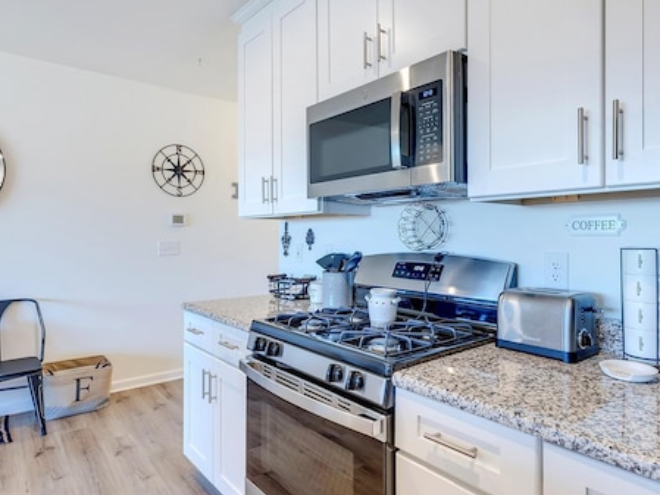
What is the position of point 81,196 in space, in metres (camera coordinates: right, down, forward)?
(-1.94, -0.40, 3.46)

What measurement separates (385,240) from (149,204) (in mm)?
2512

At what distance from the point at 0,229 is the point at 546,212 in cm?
348

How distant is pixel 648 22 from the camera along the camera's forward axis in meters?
0.97

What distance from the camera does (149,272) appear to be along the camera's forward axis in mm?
3778

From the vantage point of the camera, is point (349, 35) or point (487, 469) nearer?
point (487, 469)

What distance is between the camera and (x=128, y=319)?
145 inches

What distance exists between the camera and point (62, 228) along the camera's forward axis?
11.1 feet

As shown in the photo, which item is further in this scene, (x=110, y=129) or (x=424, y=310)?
(x=110, y=129)

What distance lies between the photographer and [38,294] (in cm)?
328

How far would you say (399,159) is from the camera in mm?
1405

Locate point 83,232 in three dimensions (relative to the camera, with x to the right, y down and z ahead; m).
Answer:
(-1.93, -0.12, 3.47)

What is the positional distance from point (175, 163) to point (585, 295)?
3486 mm

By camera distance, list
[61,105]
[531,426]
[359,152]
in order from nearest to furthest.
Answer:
[531,426]
[359,152]
[61,105]

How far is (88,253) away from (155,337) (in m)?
0.89

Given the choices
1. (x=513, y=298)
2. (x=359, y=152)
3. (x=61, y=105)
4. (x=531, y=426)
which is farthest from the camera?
(x=61, y=105)

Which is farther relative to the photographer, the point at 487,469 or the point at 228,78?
the point at 228,78

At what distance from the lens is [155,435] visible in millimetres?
2839

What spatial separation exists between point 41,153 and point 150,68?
1.02m

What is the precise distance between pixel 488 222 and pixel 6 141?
3.33 meters

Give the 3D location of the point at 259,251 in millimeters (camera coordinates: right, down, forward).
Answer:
(-706, 41, 4415)

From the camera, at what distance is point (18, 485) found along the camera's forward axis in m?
2.28

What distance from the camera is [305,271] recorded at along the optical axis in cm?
260
